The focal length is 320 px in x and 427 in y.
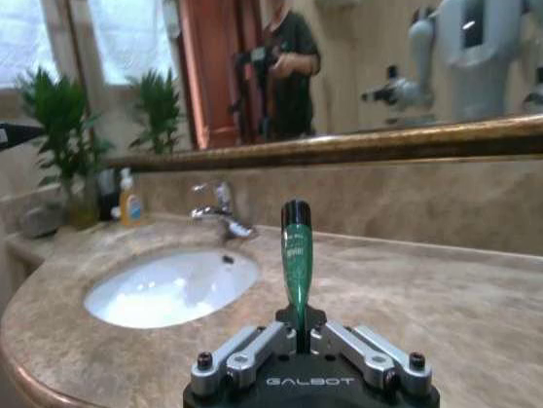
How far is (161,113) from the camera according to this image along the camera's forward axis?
1.464m

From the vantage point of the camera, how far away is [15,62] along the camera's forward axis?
4.652ft

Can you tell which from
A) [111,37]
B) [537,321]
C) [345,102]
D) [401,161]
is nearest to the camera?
[537,321]

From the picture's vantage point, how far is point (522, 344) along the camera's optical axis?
1.167ft

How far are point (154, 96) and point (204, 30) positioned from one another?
147.6 cm

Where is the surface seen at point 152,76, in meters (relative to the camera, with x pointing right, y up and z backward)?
(-0.535, 0.429, -1.456)

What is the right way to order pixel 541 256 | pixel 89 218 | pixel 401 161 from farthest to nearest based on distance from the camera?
1. pixel 89 218
2. pixel 401 161
3. pixel 541 256

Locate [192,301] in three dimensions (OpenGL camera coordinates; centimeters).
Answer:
(-15.2, -14.1, -61.2)

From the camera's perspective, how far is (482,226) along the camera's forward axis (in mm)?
555

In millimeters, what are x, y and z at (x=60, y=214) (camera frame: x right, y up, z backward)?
(-905, -35, -1392)

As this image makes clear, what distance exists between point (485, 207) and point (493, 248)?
2.26 inches

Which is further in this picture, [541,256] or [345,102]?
[345,102]

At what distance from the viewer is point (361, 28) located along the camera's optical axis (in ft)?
9.945

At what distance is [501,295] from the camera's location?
0.442 metres

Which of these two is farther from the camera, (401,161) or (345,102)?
(345,102)

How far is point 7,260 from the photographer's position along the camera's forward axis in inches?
54.26

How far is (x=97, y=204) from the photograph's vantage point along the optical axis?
1314mm

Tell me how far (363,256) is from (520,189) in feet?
0.910

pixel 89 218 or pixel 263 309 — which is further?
pixel 89 218

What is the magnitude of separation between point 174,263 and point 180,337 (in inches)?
13.95

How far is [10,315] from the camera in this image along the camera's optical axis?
66.8cm

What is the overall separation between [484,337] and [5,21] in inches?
72.56

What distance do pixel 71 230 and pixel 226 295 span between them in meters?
0.973
